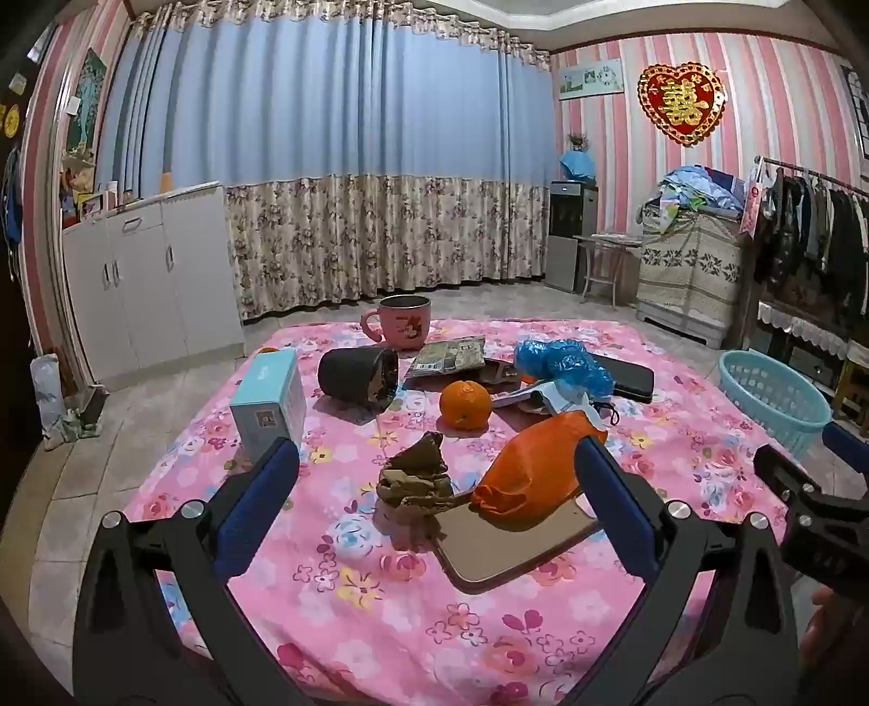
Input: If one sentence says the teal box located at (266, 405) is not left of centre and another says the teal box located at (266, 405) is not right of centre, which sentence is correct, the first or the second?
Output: The second.
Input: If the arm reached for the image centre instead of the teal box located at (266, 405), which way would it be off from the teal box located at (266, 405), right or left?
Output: Right.
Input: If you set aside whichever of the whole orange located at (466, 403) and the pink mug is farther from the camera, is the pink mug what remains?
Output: No.
